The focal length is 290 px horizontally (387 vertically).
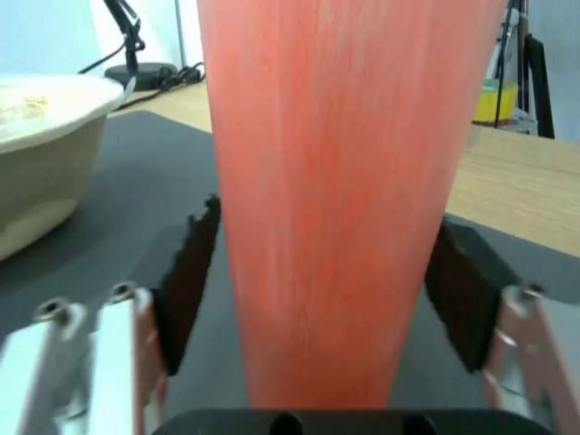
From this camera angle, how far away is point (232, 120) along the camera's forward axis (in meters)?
0.070

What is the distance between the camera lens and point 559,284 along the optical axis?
7.34 inches

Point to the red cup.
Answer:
(326, 181)

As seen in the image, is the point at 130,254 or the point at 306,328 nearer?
the point at 306,328

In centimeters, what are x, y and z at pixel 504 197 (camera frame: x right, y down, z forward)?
(20.7, -1.3, 28.0)

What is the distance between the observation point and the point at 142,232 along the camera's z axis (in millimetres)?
231

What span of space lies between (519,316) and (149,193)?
0.279 meters

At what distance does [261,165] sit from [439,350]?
13.7cm

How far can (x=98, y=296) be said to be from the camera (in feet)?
0.601

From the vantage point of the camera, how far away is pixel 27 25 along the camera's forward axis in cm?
81.4

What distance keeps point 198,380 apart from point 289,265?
0.095m

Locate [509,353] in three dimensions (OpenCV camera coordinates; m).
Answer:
(0.061, 0.029, 0.080)

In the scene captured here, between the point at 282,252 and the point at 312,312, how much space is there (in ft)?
0.055

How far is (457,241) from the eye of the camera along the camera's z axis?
102 millimetres

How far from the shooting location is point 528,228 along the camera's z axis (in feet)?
0.795

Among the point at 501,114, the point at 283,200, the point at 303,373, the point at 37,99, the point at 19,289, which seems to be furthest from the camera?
the point at 501,114

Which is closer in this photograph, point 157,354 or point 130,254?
point 157,354

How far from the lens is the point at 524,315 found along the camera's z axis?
0.255 feet
